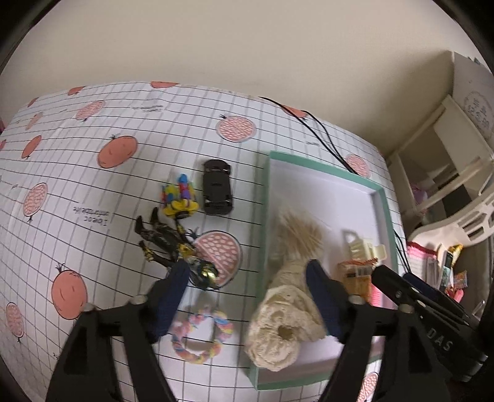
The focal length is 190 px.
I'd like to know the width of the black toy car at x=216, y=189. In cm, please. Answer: 3.2 centimeters.
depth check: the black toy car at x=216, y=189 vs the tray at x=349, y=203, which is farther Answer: The tray.
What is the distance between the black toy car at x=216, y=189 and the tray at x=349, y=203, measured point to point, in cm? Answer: 21.4 centimeters.
